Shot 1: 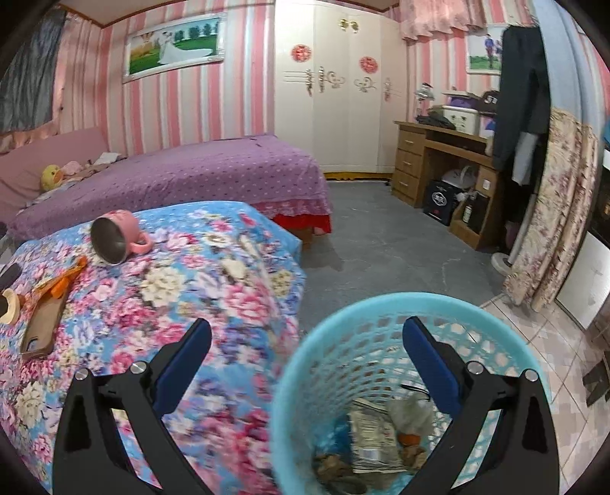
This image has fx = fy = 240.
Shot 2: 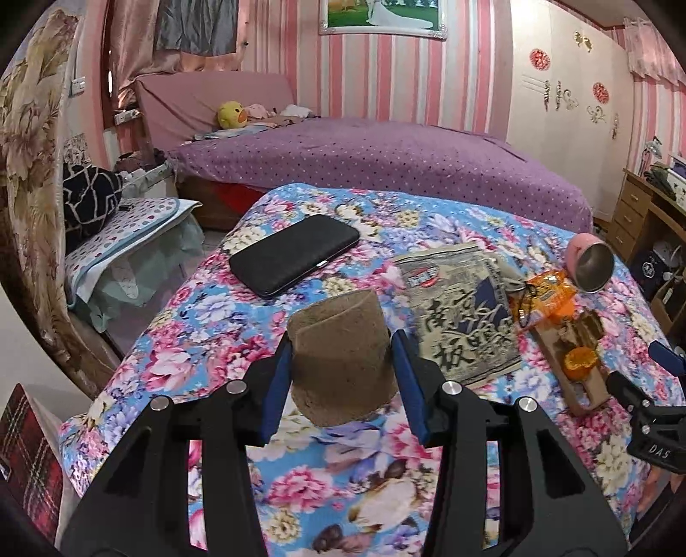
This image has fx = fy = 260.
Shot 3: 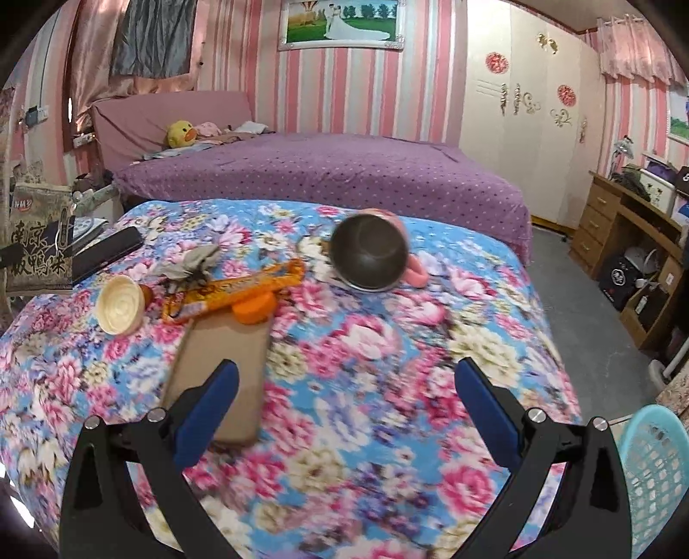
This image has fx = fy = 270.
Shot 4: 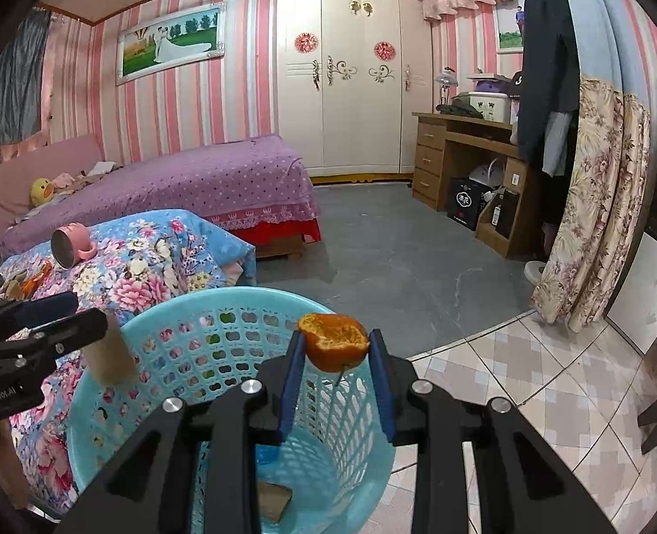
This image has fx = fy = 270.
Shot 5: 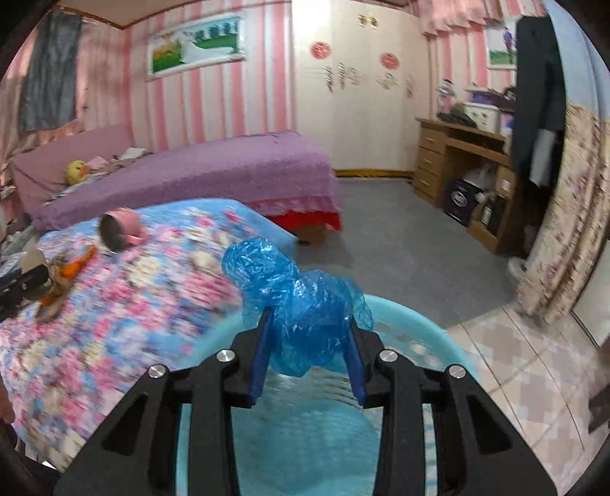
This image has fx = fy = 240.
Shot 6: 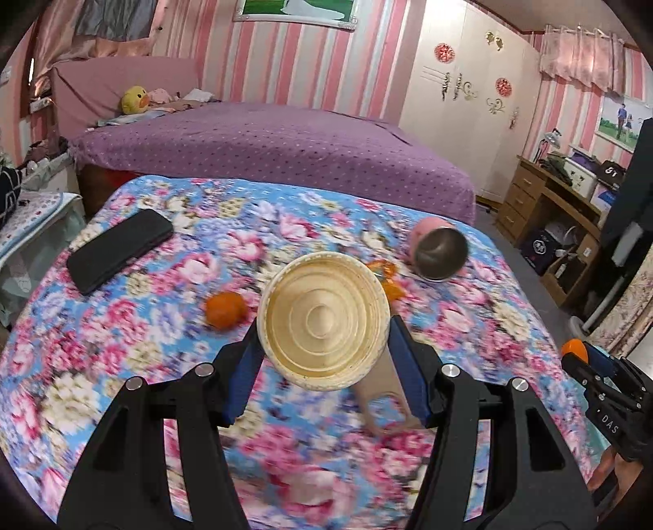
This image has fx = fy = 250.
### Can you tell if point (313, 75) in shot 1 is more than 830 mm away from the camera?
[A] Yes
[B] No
A

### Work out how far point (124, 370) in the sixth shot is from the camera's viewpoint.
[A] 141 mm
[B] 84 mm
A

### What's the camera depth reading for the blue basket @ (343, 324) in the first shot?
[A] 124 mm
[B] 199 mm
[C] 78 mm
B

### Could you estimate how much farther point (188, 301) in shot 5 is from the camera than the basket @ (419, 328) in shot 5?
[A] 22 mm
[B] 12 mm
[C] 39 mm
C

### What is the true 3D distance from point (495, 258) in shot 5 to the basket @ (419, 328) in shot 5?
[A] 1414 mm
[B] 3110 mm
A

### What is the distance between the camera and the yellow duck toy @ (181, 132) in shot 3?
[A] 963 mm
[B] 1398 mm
B

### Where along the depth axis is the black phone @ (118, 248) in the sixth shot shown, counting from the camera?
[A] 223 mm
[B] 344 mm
A

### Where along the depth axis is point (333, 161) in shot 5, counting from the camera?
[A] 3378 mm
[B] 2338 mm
B

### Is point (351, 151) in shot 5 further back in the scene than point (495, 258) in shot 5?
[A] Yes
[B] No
A

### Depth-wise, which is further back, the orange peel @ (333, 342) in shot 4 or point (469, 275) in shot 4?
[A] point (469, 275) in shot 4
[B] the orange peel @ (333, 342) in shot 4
A

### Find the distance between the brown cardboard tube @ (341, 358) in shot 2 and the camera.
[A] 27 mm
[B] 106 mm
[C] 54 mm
B

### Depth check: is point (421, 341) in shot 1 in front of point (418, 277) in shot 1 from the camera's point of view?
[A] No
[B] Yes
B

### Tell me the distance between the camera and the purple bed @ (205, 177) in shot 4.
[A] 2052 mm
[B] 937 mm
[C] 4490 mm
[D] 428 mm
B

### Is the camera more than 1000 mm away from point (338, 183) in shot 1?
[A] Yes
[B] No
A

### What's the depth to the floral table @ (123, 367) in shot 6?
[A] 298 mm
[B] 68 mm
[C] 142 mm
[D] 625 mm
C

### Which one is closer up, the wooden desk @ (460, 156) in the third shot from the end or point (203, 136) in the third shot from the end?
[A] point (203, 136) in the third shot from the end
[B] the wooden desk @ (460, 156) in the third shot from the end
B

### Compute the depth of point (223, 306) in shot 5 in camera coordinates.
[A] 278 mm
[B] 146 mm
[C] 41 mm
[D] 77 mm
A

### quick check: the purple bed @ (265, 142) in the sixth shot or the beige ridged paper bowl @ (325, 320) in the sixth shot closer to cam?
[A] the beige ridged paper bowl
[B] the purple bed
A

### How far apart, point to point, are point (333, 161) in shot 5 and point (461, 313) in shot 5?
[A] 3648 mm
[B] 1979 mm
B

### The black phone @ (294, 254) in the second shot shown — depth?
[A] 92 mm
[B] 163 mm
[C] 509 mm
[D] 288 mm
D

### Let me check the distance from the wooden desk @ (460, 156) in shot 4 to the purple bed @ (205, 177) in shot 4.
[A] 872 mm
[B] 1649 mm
B

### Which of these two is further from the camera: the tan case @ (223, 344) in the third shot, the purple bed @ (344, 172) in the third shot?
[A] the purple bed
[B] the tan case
A

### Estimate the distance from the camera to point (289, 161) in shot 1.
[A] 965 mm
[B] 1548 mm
A

